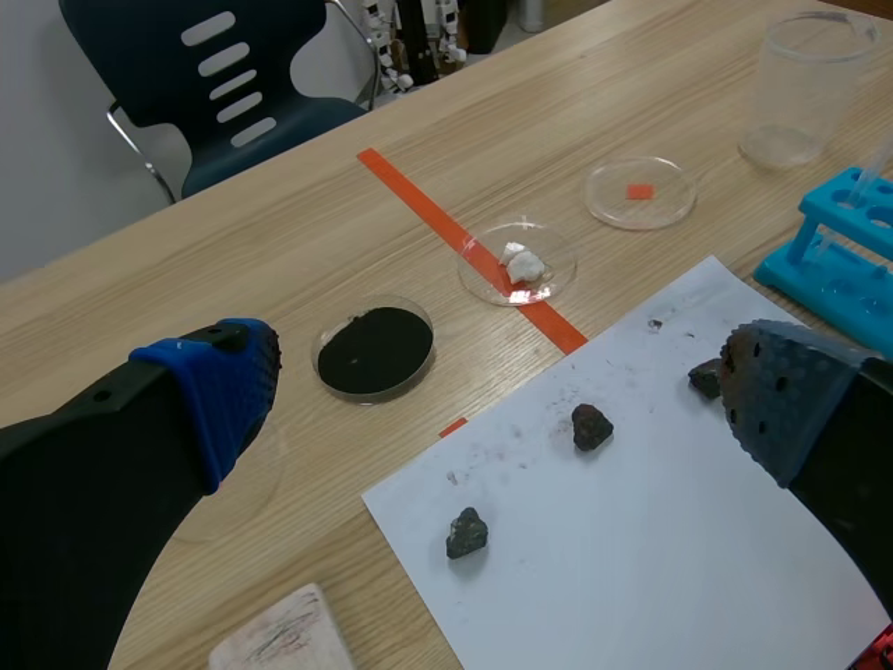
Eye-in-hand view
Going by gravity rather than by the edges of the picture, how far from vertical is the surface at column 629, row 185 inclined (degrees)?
89
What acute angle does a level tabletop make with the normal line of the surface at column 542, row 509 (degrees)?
89
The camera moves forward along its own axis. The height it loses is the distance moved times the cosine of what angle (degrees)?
39
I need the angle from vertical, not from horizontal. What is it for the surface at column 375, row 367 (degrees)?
87
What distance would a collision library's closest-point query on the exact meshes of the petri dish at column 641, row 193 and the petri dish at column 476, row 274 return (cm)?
3.9
